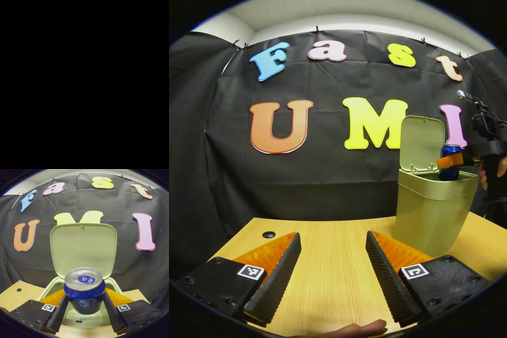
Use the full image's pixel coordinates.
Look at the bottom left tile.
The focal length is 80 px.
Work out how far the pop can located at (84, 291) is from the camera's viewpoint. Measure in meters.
The depth is 0.083 m.

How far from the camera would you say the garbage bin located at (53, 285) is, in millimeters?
I'd say 200 mm.

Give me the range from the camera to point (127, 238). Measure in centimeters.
40.6 cm, roughly.

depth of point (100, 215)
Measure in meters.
It's about 0.425 m away.

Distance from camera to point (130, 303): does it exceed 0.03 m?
yes

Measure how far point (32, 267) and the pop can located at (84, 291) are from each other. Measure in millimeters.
Close to 613 mm.

